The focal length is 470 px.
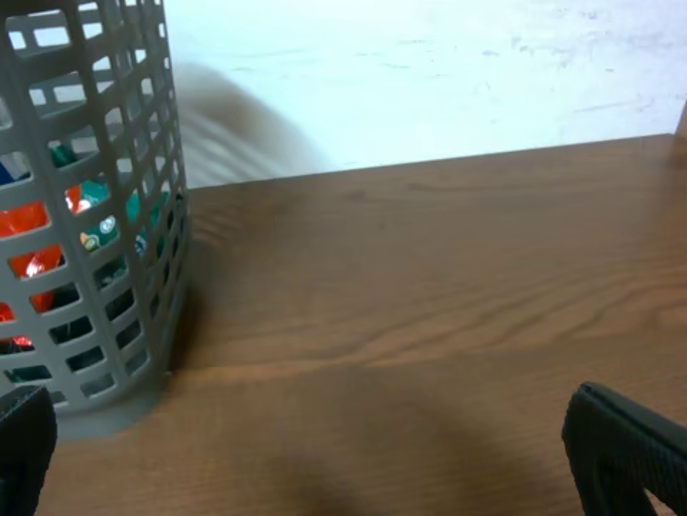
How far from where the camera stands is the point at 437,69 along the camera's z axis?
0.577 m

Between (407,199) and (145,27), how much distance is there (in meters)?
0.341

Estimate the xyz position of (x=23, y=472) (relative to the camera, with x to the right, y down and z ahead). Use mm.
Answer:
(-59, 39, 81)

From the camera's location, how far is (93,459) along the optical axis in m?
0.281

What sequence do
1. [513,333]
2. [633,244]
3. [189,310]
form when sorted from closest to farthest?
[513,333] < [189,310] < [633,244]

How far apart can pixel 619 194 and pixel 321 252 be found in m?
0.341

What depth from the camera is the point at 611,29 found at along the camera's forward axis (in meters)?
0.582

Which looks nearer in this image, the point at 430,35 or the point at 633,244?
the point at 633,244

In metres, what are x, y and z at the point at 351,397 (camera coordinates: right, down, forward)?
(0.005, 0.094, 0.314)

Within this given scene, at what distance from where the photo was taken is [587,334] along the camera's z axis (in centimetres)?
35.3

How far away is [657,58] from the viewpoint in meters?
0.610

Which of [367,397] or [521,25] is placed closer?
[367,397]

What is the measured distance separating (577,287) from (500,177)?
0.225 m

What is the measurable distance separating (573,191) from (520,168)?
0.258 feet

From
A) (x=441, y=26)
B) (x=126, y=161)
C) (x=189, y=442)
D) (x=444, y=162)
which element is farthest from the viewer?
(x=444, y=162)

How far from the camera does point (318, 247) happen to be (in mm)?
476

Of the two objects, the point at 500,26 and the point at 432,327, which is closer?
the point at 432,327

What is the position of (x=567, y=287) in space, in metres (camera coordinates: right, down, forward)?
(0.187, 0.024, 0.400)

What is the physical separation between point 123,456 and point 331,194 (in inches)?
14.78

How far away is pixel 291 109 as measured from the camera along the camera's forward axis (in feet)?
1.896

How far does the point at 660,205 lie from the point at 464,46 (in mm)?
281

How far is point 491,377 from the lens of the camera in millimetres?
323

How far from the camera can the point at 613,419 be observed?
0.081 meters
